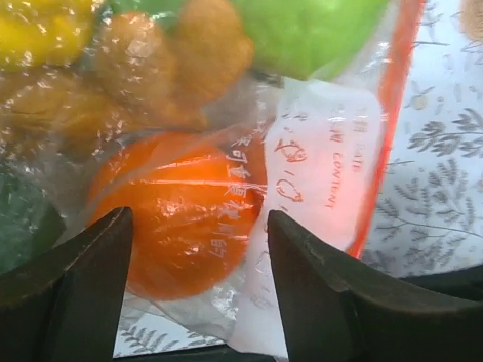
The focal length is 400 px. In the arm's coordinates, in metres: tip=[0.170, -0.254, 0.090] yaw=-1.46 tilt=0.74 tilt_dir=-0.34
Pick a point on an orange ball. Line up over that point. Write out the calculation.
Orange ball: pixel (191, 203)
Spot straight below the gripper: (198, 219)
Gap right in the picture ≈ -0.002 m
Gap up in the picture ≈ 0.006 m
Picture right, in the arm's axes = (cos(yaw), sin(yaw)) = (cos(-1.46), sin(-1.46)) = (0.111, -0.994)
Picture up, in the arm's axes = (-sin(yaw), cos(yaw)) = (0.994, 0.111)
Move = gap right · picture right + gap up · picture up = -0.002 · (0.111, -0.994) + 0.006 · (0.994, 0.111) = (0.006, 0.003) m
New position = tip + move = (0.170, -0.254) + (0.006, 0.003) = (0.176, -0.251) m
Length of the move = √(0.006² + 0.003²) = 0.007 m
Already lined up (within 0.02 m)? 0.007 < 0.02, so yes
